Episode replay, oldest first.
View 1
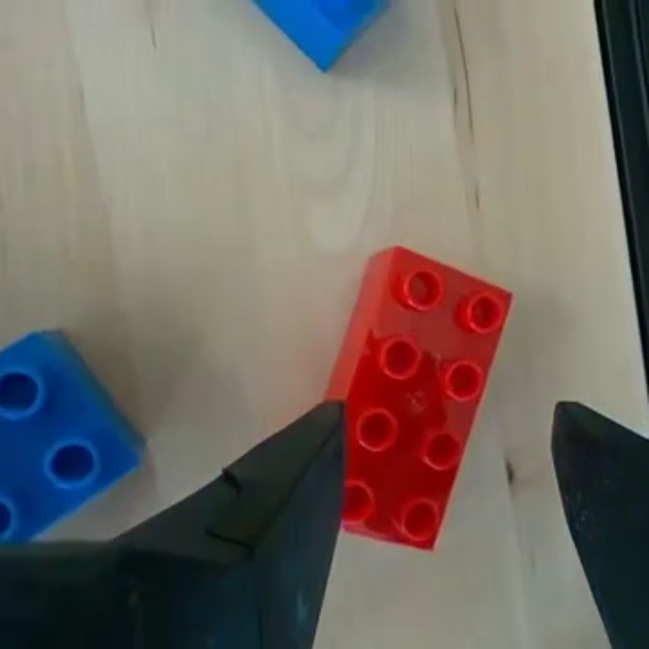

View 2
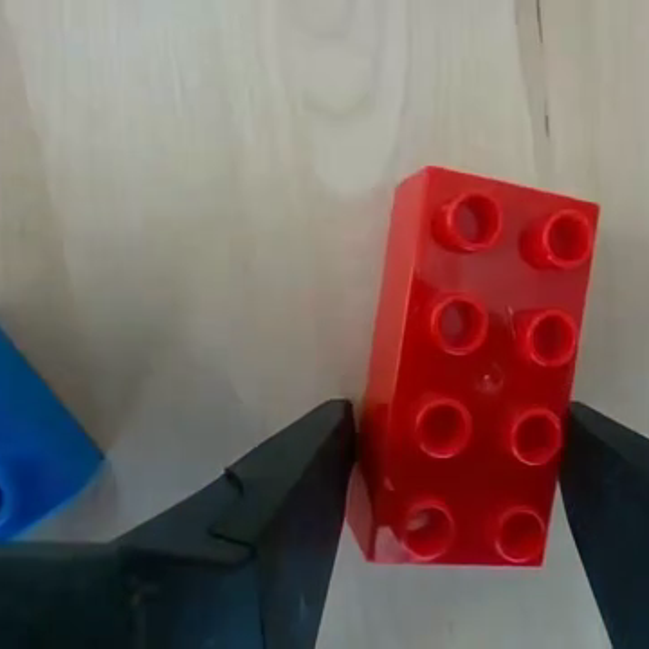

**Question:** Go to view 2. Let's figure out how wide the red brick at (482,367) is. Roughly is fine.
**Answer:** 0.03 meters.

